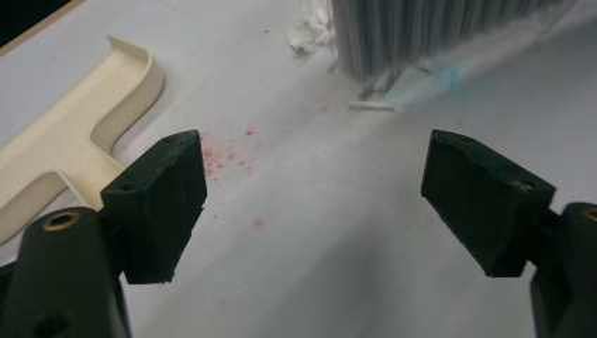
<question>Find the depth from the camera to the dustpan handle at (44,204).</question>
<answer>Approximately 18.2 centimeters</answer>
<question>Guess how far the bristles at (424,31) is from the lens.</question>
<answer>Approximately 13.3 centimeters</answer>
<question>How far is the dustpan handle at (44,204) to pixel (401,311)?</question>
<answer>Approximately 20.5 centimeters</answer>
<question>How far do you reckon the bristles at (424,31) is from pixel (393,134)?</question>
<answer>Approximately 4.8 centimeters</answer>
